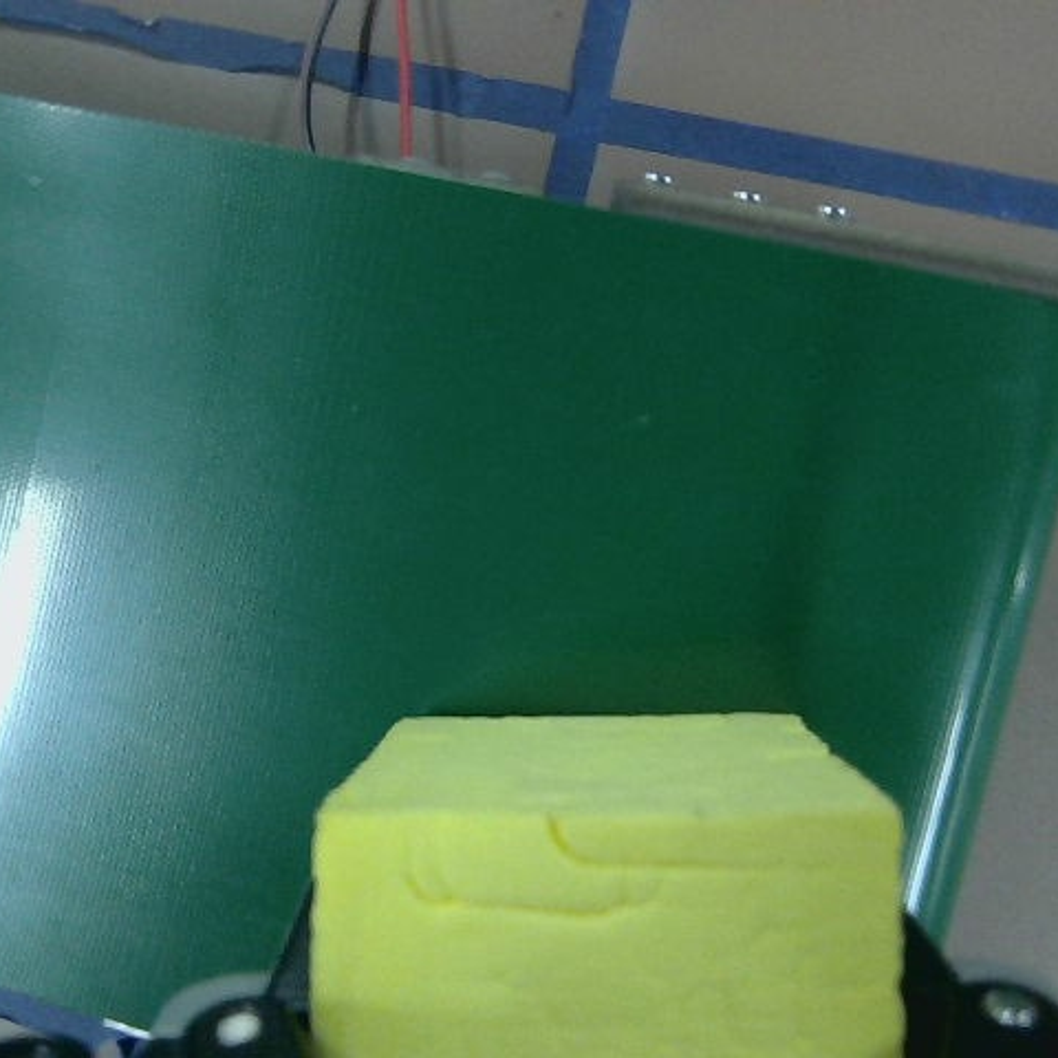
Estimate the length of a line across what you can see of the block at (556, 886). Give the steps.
Actual size ≈ 6.6 cm
Endpoints: (314, 886), (902, 886)
Apparent size = 902 − 314 = 588 px
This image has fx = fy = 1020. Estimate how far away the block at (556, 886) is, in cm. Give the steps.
Distance from the camera = focal length × actual size / apparent size = 1020 × 6.6 / 588 = 11.4 cm
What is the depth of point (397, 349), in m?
0.165
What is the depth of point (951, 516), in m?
0.160
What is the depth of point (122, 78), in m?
0.245
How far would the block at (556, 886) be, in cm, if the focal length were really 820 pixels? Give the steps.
Distance from the camera = focal length × actual size / apparent size = 820 × 6.6 / 588 = 9.2 cm
